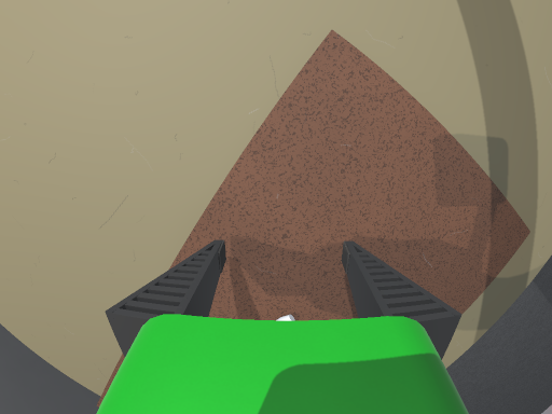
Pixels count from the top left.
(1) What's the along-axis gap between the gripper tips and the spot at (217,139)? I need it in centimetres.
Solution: 1.3 cm.
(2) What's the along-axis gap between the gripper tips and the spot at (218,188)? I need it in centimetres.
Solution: 1.3 cm.
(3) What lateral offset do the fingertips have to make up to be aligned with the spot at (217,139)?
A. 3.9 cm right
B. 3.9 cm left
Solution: B.
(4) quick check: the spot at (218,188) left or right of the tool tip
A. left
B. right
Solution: A.
